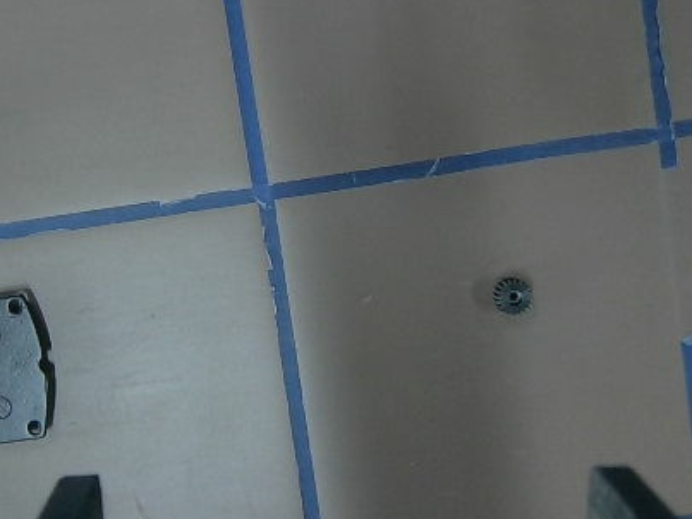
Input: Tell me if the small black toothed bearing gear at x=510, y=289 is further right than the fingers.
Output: yes
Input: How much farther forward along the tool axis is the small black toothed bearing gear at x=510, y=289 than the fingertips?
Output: 0.317 m
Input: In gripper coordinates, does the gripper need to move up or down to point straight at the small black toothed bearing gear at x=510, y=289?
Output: down
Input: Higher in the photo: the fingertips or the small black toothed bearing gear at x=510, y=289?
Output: the small black toothed bearing gear at x=510, y=289
